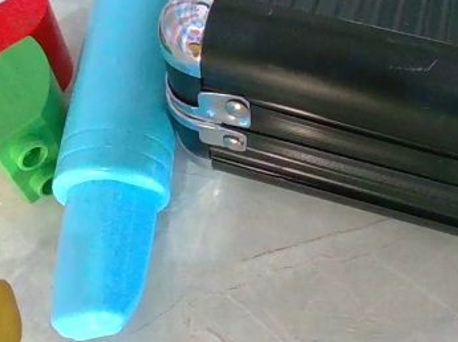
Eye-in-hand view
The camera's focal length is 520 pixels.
How much more forward travel do the fingers need to be level with the black case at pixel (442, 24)?
2 inches.

Using the camera on the wrist, should the hand be nudged up or down to point right at the black case?
Up.

Should the hand be moved left or right to match up with the black case?
Right.

